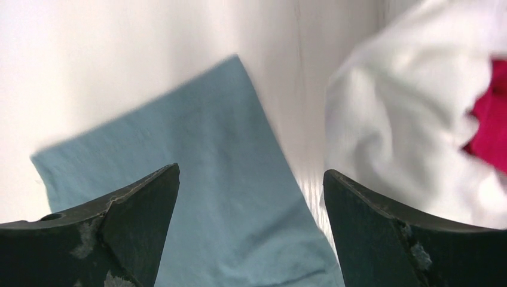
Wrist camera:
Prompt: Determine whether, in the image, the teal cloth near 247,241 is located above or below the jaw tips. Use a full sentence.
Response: The teal cloth near 247,241 appears below the jaw tips in the image.

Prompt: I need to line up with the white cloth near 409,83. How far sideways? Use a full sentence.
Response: The sideways correction needed to align the end effector with the white cloth near 409,83 is 6.3 cm to the right.

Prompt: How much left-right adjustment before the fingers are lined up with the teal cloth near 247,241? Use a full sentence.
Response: The horizontal offset in the image from the tool tip to the teal cloth near 247,241 is 0.4 cm to the left.

